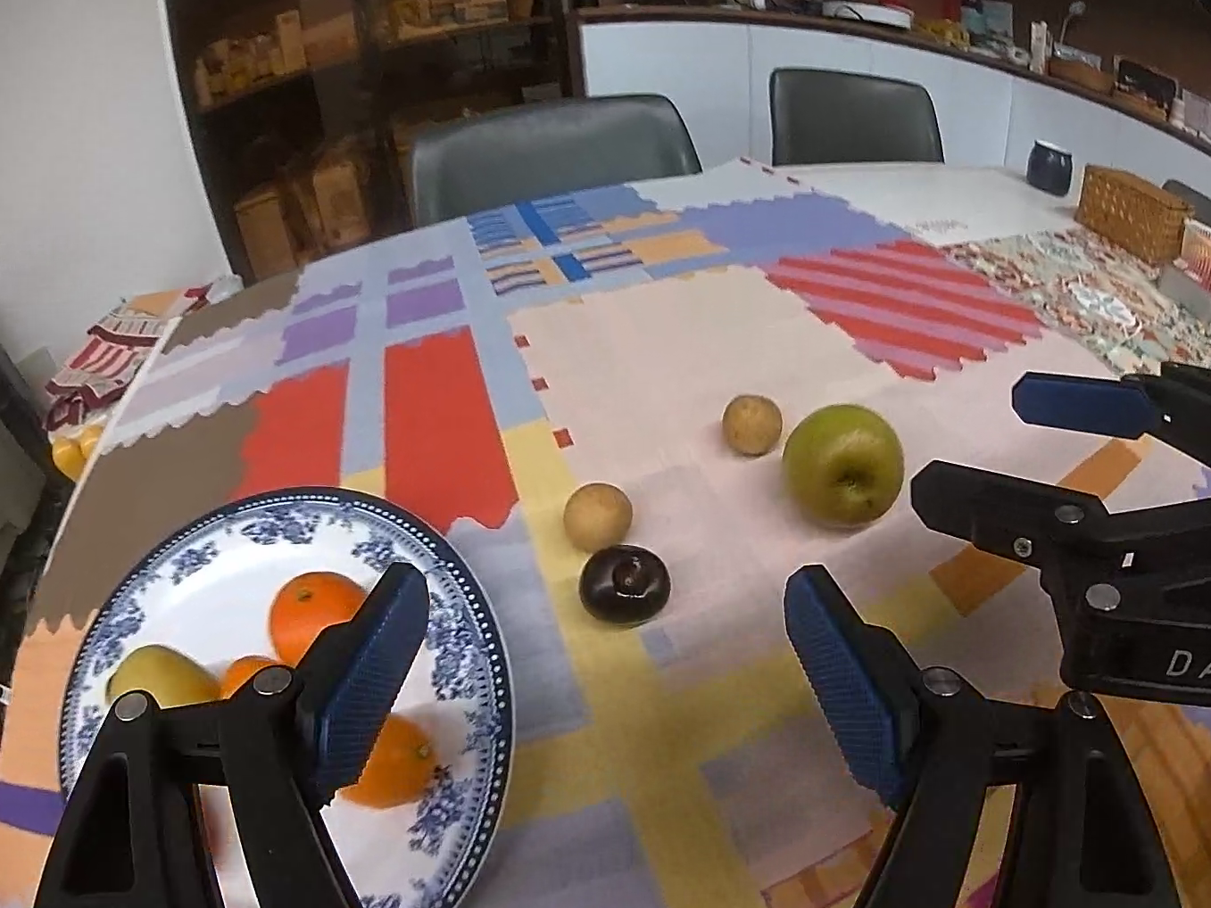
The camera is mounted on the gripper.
Planning a pinch grasp: is the small dark fruit located at (624,586) narrower than the 4.6 cm finger gap? (yes/no)
Yes.

The blue-and-white plate located at (203,590) from the small dark fruit located at (624,586), distance, in centimeters? No need to be exact.
19 cm.

